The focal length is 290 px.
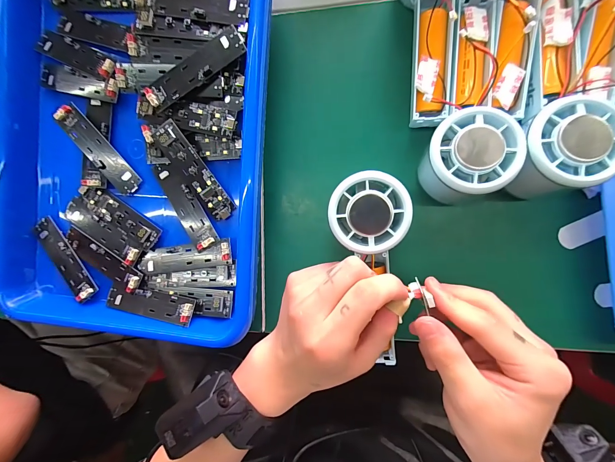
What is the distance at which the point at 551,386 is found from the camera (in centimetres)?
16.4

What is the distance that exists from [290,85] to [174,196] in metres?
0.145

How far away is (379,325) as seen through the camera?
195 mm

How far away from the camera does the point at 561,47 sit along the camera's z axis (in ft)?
0.660

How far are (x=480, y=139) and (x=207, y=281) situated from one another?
23.8 centimetres

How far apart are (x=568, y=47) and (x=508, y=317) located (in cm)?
19.0

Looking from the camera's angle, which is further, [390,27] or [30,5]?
[30,5]

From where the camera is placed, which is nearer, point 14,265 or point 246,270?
point 246,270

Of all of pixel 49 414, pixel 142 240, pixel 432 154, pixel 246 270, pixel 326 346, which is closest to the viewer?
pixel 326 346

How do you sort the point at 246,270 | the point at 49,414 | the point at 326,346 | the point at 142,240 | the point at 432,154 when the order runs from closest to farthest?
the point at 326,346 < the point at 432,154 < the point at 246,270 < the point at 142,240 < the point at 49,414

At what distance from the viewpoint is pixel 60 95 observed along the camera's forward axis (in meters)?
0.294

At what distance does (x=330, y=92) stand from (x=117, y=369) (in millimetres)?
587

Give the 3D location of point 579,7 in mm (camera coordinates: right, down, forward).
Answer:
(186, -153, 197)

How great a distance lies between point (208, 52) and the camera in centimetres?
23.0

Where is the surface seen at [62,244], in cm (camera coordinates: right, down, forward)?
(-23.6, 1.3, 27.8)

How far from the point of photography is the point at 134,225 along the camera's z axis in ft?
0.871

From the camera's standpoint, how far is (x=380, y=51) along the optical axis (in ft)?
0.830

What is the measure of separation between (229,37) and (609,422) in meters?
1.424

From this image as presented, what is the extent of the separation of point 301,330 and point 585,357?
93.6cm

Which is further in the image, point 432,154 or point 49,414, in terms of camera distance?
point 49,414

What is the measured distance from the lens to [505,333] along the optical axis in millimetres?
176

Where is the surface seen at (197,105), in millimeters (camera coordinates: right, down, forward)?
(-93, -106, 244)

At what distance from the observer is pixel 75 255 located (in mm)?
279
